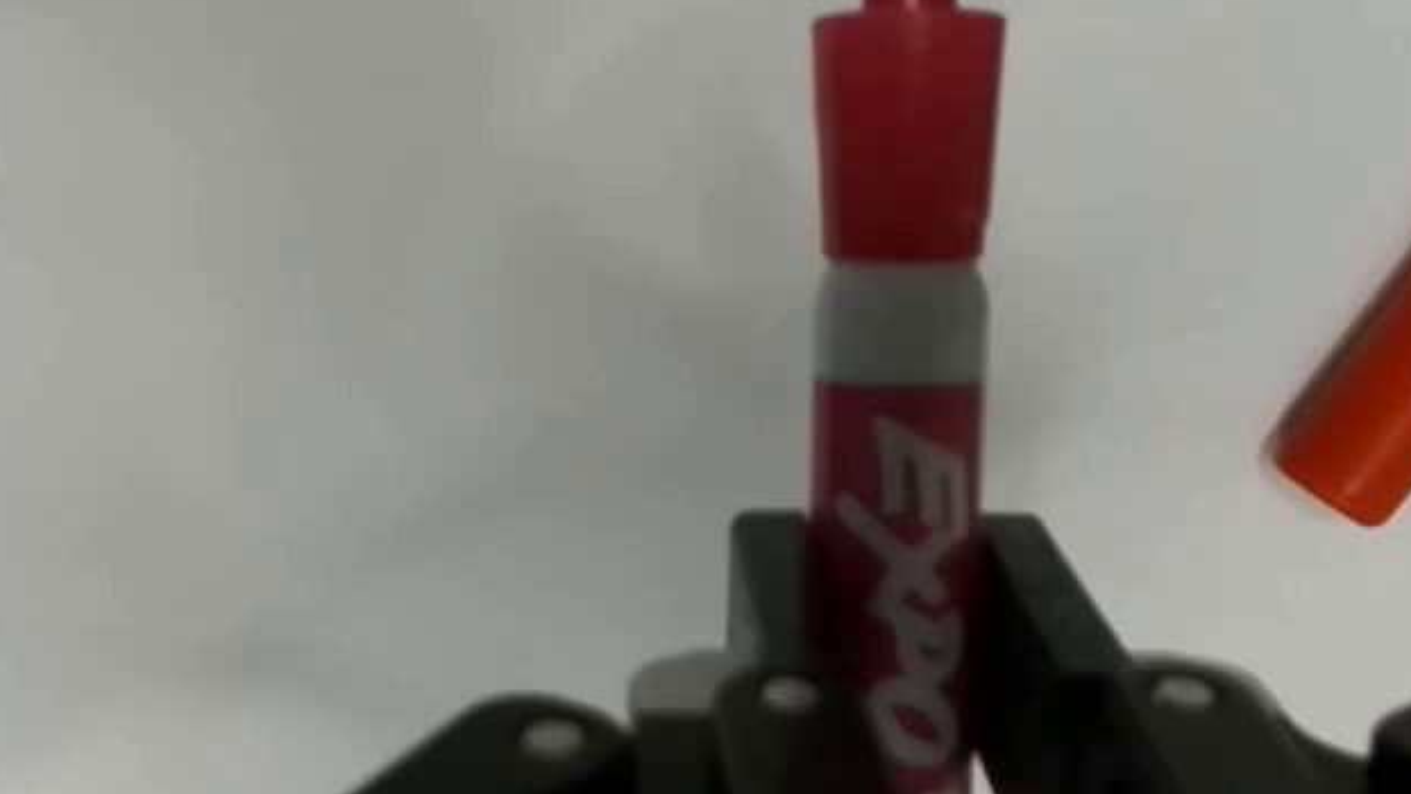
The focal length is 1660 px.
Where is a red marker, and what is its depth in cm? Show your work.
Position in the image: (908, 153)
Edges: (814, 396), (982, 404)
Span in the image = sqrt((982 - 814)^2 + (404 - 396)^2) = 168 px
True span: about 1.6 cm
Depth = focal length * true span / span in the image = 1660 * 1.6 / 168 = 15.8 cm
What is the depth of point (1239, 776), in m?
0.12
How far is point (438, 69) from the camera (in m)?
0.27
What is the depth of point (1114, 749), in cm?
12.5
